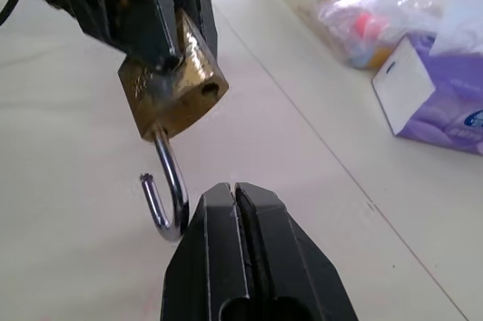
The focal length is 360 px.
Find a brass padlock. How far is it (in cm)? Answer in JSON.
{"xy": [168, 102], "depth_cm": 10.2}
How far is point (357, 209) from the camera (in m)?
0.258
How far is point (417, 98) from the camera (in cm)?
30.2
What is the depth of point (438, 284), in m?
0.231
